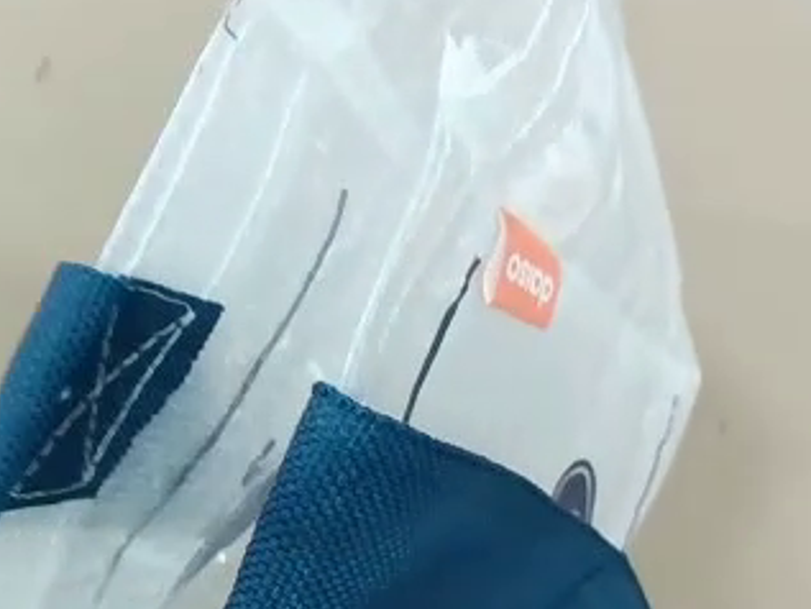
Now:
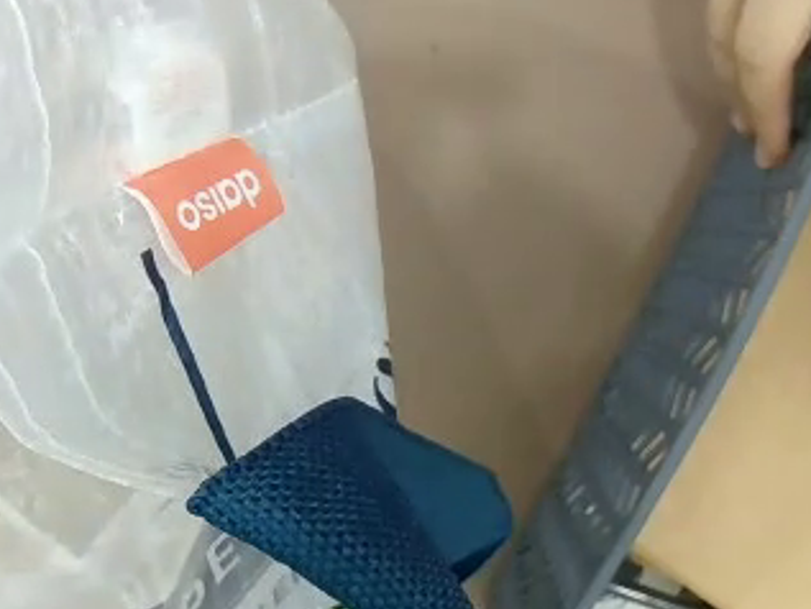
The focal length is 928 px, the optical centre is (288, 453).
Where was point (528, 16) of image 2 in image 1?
[773, 410]
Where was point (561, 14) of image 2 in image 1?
[803, 408]
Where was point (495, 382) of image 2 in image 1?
out of view
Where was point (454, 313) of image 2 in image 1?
out of view
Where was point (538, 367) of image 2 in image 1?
out of view
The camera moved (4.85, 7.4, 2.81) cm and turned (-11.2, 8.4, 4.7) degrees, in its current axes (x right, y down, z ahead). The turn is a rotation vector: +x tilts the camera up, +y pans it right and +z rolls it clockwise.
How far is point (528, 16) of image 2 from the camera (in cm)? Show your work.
In image 1: (773, 410)
Lens distortion: too large to triangulate
Estimated depth ≈ 33.9 cm
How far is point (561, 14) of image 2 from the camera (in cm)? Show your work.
In image 1: (803, 408)
Lens distortion: too large to triangulate
Estimated depth ≈ 33.7 cm
